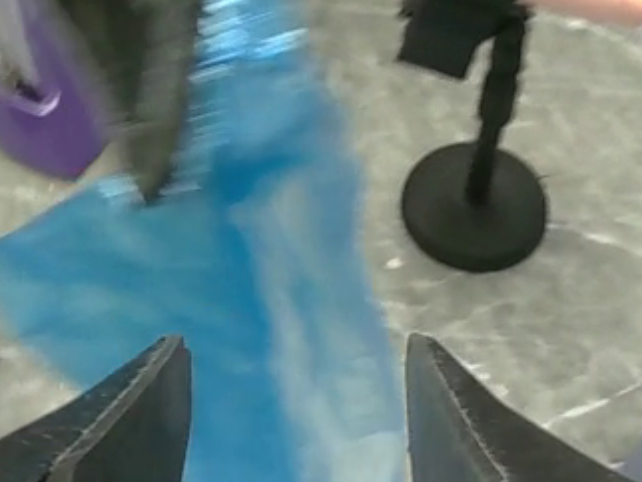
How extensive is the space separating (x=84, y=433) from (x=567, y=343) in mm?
483

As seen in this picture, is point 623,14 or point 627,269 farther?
point 627,269

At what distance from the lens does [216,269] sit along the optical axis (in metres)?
0.16

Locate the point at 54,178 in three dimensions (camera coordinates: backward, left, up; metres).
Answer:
(-0.623, 0.211, 0.050)

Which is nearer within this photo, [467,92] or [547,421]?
[547,421]

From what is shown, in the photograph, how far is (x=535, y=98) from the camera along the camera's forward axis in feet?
2.13

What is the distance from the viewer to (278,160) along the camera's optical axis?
5.99 inches

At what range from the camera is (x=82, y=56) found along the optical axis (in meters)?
0.17

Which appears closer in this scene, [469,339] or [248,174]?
[248,174]

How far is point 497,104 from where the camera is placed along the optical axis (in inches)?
18.99

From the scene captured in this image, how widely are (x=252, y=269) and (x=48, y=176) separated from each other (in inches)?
20.21

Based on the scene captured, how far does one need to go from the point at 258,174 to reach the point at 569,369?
1.399 feet

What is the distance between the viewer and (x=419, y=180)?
1.947 ft

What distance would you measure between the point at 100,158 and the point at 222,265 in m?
0.51

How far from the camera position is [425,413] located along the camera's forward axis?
0.12 m

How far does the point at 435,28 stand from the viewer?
42.4cm

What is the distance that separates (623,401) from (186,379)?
0.44 meters

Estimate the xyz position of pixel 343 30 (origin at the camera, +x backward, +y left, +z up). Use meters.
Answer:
(-0.699, -0.020, 0.186)

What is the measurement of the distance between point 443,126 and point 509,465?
56.9 cm

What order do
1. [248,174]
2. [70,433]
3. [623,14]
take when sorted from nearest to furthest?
[70,433] → [248,174] → [623,14]

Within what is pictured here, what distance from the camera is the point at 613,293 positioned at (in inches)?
21.78

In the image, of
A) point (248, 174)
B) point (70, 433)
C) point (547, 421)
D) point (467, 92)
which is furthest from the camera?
point (467, 92)

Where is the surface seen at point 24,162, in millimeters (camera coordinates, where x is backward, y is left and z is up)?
(-626, 236, 63)
